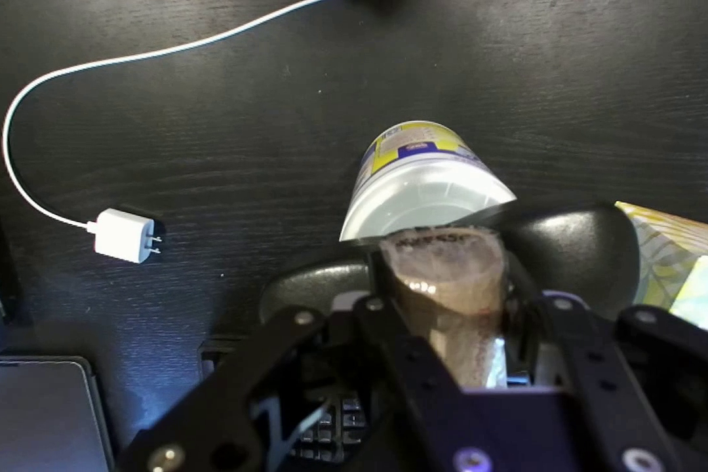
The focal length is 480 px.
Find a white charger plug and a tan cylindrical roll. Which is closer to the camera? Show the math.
White charger plug: pixel (121, 230), depth ≈ 45.5 cm
Tan cylindrical roll: pixel (445, 261), depth ≈ 14.7 cm
Comparison: 14.7 < 45.5
Answer: tan cylindrical roll
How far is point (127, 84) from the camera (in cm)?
43.5
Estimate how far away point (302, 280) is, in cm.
21.3
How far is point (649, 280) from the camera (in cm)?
36.3
